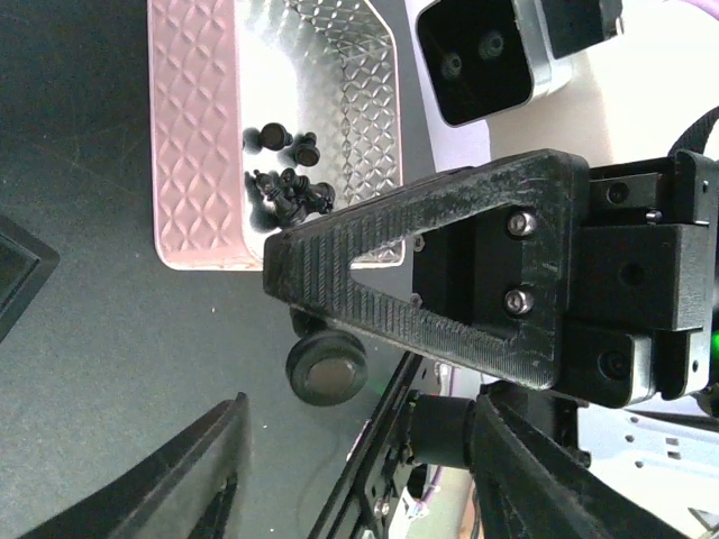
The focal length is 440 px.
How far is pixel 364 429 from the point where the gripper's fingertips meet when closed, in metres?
0.276

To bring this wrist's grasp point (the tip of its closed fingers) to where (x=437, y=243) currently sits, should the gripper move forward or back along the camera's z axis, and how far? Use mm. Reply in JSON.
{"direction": "forward", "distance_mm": 43}

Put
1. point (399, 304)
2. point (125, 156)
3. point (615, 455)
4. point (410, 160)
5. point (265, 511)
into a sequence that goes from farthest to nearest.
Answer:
point (410, 160), point (615, 455), point (265, 511), point (125, 156), point (399, 304)

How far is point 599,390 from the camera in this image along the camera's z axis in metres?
0.110

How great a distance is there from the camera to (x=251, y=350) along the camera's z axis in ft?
0.790

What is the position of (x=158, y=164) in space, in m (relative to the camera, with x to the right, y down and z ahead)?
(-0.086, -0.046, 0.186)

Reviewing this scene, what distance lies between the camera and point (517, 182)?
107mm

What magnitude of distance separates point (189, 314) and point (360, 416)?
0.192 meters

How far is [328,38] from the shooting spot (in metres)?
0.322

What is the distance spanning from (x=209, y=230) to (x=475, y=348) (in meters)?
0.117

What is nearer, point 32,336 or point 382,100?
point 32,336

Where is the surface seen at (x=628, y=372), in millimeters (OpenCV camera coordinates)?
(64, 24, 105)

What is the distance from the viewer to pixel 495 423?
0.083 metres

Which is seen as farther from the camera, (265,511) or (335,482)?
(335,482)

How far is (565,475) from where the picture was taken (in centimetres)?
6.1

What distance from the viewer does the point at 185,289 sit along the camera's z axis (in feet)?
0.663

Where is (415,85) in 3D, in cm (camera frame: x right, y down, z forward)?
(6.1, -21.2, 49.8)

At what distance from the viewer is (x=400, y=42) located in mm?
461

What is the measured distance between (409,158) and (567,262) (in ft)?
1.246

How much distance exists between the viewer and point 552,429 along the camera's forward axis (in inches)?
13.13

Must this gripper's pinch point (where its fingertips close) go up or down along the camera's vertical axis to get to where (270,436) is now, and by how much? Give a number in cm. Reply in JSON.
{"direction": "down", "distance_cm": 6.1}

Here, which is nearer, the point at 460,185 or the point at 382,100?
the point at 460,185

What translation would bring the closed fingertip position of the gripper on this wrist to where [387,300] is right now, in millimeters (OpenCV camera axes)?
(5, -27, 4)

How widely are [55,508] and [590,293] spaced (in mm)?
184

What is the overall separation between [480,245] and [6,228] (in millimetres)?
136

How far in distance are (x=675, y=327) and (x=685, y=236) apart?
0.021 metres

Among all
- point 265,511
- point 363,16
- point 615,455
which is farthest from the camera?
point 615,455
